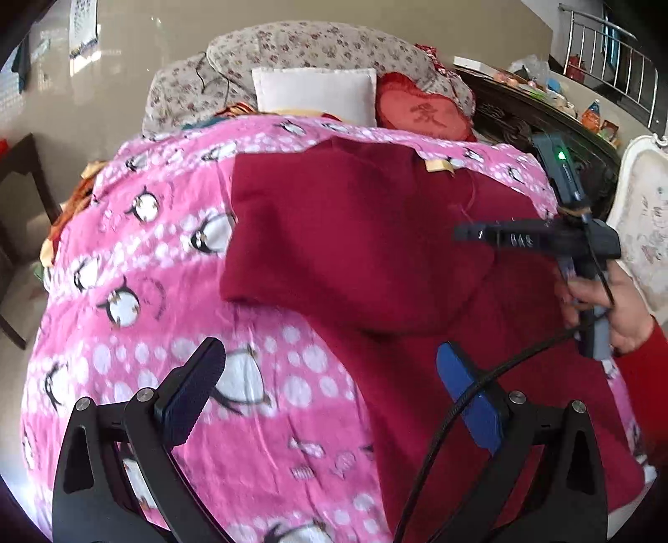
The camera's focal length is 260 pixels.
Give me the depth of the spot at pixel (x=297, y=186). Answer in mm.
206 mm

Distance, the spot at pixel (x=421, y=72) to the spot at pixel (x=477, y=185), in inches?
33.2 in

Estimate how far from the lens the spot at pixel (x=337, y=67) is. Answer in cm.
67.9 cm

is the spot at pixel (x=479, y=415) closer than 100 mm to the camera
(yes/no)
yes

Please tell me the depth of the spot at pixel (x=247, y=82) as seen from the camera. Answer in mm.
635 mm

